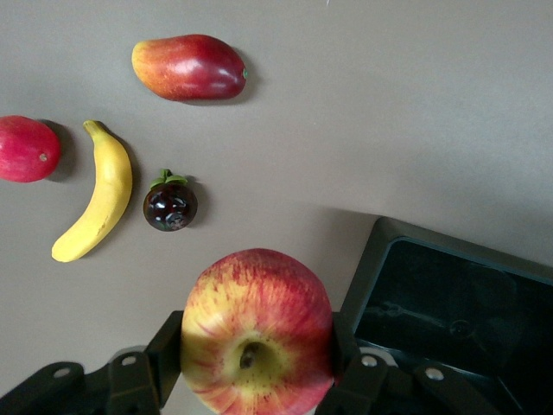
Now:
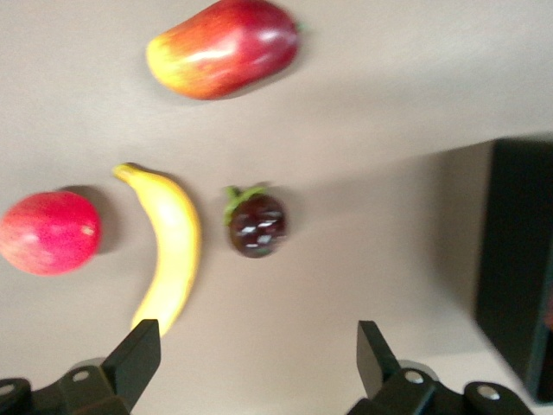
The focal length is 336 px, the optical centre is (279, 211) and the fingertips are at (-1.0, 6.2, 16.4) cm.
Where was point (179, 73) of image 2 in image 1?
[146, 72]
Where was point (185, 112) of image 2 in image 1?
[151, 101]
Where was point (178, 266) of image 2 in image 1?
[100, 213]
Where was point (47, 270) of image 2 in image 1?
[0, 173]
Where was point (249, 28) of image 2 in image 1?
[204, 61]
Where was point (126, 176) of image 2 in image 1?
[91, 130]
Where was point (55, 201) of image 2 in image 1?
[28, 127]
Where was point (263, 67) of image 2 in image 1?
[213, 91]
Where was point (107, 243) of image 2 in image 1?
[59, 174]
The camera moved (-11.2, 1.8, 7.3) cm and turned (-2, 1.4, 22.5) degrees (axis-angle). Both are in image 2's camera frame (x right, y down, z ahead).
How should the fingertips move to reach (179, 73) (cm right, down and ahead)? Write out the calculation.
Match in image 1: (146, 72)
Lens distortion: small
With the camera's turn undone = (146, 72) rotated by (2, -1.4, -22.5) degrees = (88, 122)
Disparity in x = 88 - 179 = -91 px
Pixels from centre = 88 - 279 = -191 px
Depth = (focal length * move right - pixels from centre * move ahead) / disparity = (336 * (-11.2) - (-191) * 7.3) / (-91) = (-3763.2 - (-1394.3)) / (-91) = -2368.9 / (-91) = 26.0 cm
Right of the camera = (x - centre x) * depth / focal length = (179 - 279) * 26.0 / 336 = -7.7 cm
Down from the camera = (y - centre y) * depth / focal length = (73 - 211) * 26.0 / 336 = -10.7 cm
Offset = (right, down, depth) - fingertips = (-7.7, -10.7, 26.0) - (-1.0, 6.2, 16.4) = (-6.7, -16.9, 9.6) cm
Would closing now pinch that exact spot? no
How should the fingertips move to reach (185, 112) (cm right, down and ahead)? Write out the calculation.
Match in image 1: (151, 101)
Lens distortion: small
With the camera's turn undone = (151, 101) rotated by (2, -1.4, -22.5) degrees = (105, 147)
Disparity in x = 105 - 185 = -80 px
Pixels from centre = 105 - 279 = -174 px
Depth = (focal length * move right - pixels from centre * move ahead) / disparity = (336 * (-11.2) - (-174) * 7.3) / (-80) = (-3763.2 - (-1270.2)) / (-80) = -2493 / (-80) = 31.2 cm
Right of the camera = (x - centre x) * depth / focal length = (185 - 279) * 31.2 / 336 = -8.7 cm
Down from the camera = (y - centre y) * depth / focal length = (112 - 211) * 31.2 / 336 = -9.2 cm
Offset = (right, down, depth) - fingertips = (-8.7, -9.2, 31.2) - (-1.0, 6.2, 16.4) = (-7.7, -15.4, 14.8) cm
Would closing now pinch that exact spot? no
